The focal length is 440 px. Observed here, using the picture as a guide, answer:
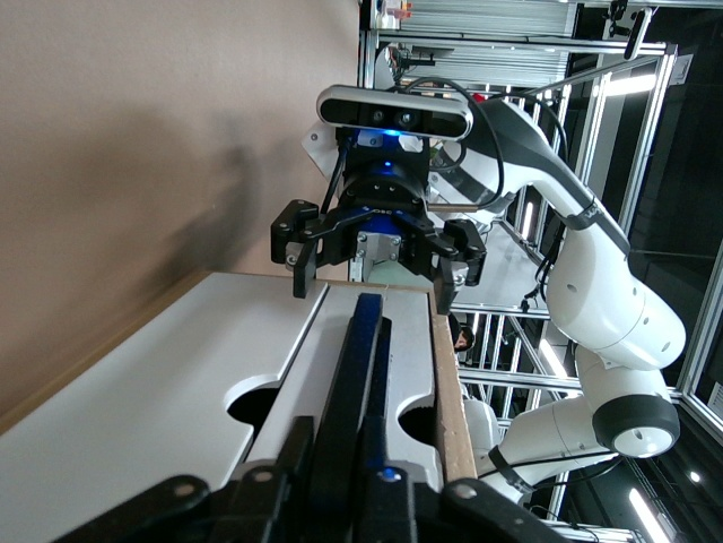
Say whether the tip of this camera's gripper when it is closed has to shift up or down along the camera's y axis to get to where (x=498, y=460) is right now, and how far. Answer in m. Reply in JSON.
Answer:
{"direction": "down", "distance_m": 0.234}

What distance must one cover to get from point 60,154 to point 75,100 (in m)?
0.03

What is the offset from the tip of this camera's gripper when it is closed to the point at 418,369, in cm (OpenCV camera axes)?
(4.0, -1.0, 8.2)

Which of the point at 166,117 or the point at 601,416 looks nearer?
the point at 166,117

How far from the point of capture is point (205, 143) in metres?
0.38

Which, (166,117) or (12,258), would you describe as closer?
(12,258)

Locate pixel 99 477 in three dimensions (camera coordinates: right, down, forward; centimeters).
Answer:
(-10.5, 8.0, 17.2)

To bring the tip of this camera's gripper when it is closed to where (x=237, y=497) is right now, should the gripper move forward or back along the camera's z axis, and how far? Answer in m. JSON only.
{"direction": "back", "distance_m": 0.057}

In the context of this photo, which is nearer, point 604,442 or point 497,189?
point 497,189

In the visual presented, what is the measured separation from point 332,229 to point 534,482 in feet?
1.90

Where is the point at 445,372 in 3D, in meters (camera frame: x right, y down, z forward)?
(0.045, 0.054, 0.245)

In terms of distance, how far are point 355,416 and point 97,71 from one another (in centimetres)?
23.5

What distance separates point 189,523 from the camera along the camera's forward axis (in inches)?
4.11

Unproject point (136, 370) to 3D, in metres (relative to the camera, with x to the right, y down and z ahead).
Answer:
(-0.125, 0.051, 0.238)

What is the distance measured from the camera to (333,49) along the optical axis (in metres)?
0.90

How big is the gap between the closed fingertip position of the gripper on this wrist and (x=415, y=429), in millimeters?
65

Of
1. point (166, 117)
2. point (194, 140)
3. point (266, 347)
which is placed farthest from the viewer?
point (194, 140)

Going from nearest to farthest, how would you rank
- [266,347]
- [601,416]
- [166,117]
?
[266,347] → [166,117] → [601,416]

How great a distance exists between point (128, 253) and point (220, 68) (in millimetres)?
205

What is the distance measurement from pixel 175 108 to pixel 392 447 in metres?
0.29

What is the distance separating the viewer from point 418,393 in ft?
0.74

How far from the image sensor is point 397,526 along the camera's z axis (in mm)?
90

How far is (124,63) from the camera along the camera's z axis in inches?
10.39

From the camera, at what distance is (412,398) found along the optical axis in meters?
0.22

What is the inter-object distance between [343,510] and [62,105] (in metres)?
0.23

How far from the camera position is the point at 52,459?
179mm

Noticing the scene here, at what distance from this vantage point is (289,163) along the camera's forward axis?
2.122ft
